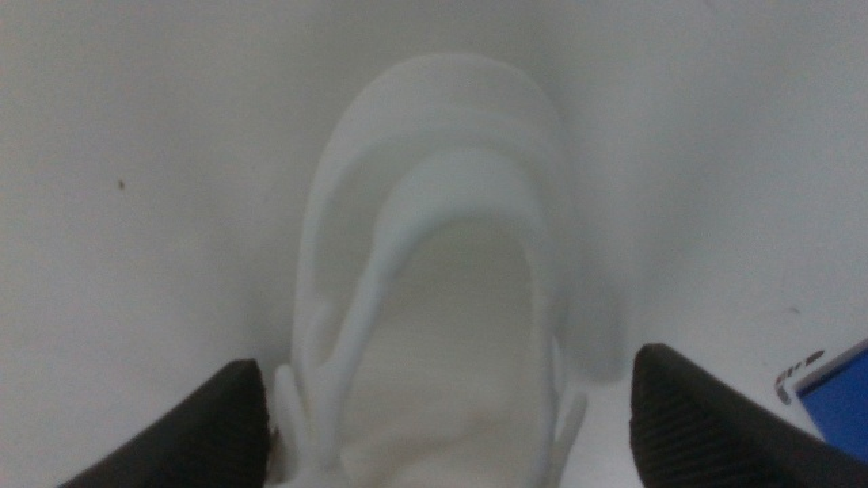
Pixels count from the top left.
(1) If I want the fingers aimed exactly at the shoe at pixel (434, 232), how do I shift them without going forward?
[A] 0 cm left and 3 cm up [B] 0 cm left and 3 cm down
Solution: [A]
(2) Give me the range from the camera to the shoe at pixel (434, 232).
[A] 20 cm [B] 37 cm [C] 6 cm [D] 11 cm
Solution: [D]
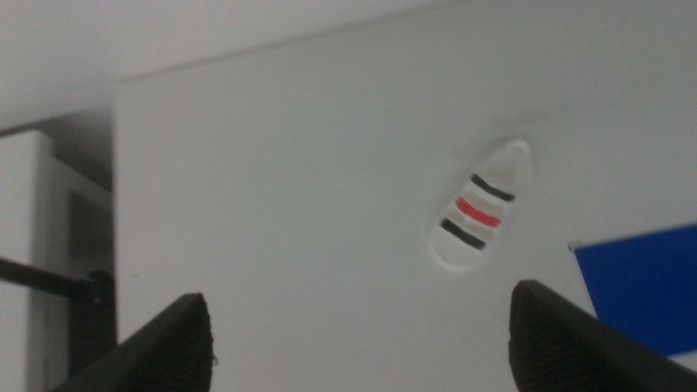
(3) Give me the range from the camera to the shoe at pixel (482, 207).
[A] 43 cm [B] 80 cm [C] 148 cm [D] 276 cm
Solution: [A]
